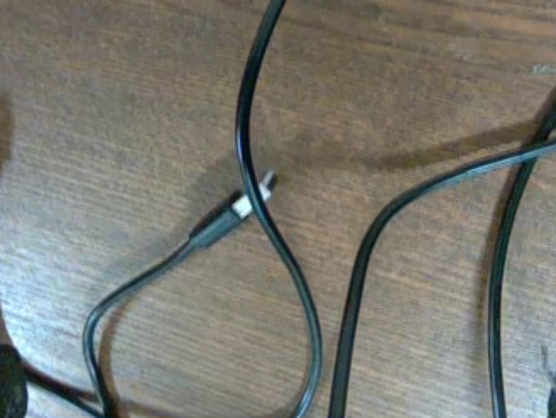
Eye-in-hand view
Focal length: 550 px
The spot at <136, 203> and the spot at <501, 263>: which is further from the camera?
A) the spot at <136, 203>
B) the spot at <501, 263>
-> A) the spot at <136, 203>
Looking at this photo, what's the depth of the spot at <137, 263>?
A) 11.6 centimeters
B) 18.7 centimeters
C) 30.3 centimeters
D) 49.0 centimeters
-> B) 18.7 centimeters
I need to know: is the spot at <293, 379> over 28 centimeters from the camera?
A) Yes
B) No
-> B) No
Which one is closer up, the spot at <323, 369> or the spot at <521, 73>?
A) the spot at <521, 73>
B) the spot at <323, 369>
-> A) the spot at <521, 73>
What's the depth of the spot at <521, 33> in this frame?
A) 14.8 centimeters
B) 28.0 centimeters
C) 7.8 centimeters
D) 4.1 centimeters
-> A) 14.8 centimeters
